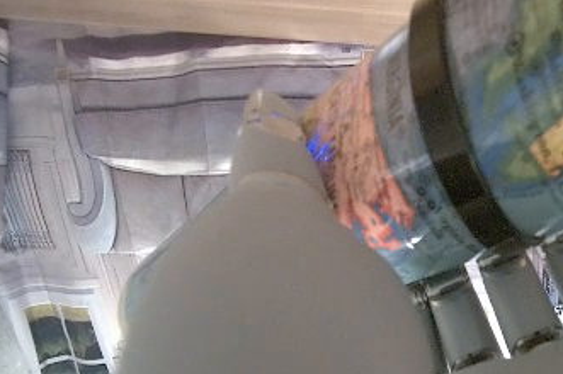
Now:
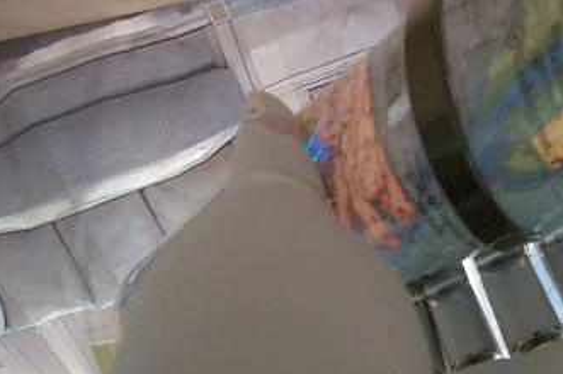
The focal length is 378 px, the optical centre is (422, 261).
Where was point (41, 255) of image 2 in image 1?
[162, 199]
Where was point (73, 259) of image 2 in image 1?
[187, 210]
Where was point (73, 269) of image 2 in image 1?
[184, 218]
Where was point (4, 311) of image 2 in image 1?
[116, 234]
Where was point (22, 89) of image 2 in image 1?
[203, 71]
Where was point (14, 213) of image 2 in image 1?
[156, 159]
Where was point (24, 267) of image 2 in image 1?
[145, 204]
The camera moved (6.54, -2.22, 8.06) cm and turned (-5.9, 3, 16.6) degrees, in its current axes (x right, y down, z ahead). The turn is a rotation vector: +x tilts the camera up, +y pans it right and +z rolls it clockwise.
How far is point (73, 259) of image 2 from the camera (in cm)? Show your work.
Match in image 1: (187, 210)
Lens distortion: small
Corrected for the turn = (187, 210) rotated by (5.9, -3, -16.6) degrees = (145, 244)
Parallax in x = 145 - 73 = 72 px
Pixels from centre = 145 - 422 = -277 px
Depth = (focal length * move right - pixels from centre * move ahead) / parallax = (378 * 6.54 - (-277) * 8.06) / 72 = (2472.12 - (-2232.62)) / 72 = 4704.74 / 72 = 65.3 cm
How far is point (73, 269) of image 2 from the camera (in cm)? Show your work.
Match in image 1: (184, 218)
Lens distortion: small
Corrected for the turn = (184, 218) rotated by (5.9, -3, -16.6) degrees = (145, 253)
Parallax in x = 145 - 73 = 72 px
Pixels from centre = 145 - 422 = -277 px
Depth = (focal length * move right - pixels from centre * move ahead) / parallax = (378 * 6.54 - (-277) * 8.06) / 72 = (2472.12 - (-2232.62)) / 72 = 4704.74 / 72 = 65.3 cm
